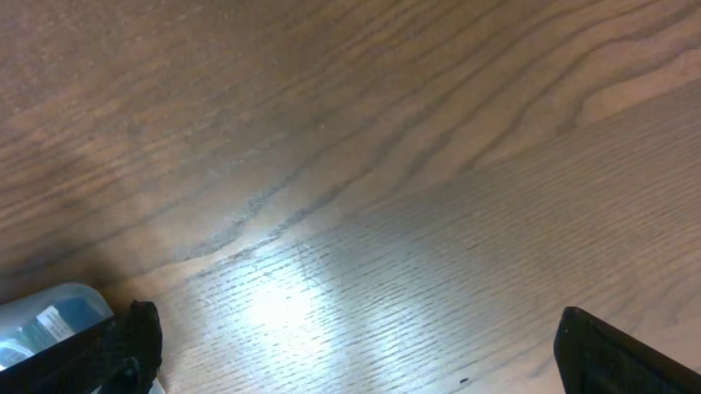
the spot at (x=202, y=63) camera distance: 22.0cm
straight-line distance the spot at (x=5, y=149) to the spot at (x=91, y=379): 22.2cm
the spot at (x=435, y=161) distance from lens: 24.6cm
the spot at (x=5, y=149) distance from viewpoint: 22.7cm
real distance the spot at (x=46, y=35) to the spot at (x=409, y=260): 24.3cm
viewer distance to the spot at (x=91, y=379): 7.3cm
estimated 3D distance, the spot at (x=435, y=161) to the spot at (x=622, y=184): 12.8cm
